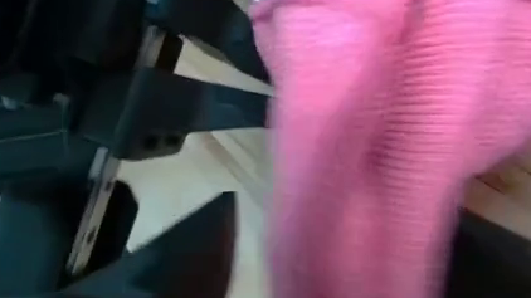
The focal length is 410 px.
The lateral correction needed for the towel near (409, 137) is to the right.
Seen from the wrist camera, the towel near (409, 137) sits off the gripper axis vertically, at 0.025 metres up.
